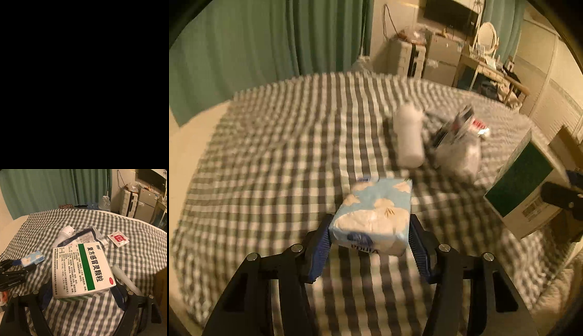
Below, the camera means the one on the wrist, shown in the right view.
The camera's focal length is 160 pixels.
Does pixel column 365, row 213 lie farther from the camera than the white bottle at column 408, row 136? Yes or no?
No
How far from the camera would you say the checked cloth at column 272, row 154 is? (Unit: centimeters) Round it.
Roughly 19 centimetres from the viewpoint.
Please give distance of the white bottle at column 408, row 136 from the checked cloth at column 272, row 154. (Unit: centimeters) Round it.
Estimated: 19 centimetres.
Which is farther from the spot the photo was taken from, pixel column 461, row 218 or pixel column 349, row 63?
That would be pixel column 349, row 63.
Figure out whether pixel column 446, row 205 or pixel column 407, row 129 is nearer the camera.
The nearer one is pixel column 446, row 205.
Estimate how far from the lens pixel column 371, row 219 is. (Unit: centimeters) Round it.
Somewhere near 11 centimetres.
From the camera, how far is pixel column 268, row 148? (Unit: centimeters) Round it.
Close to 19 centimetres.
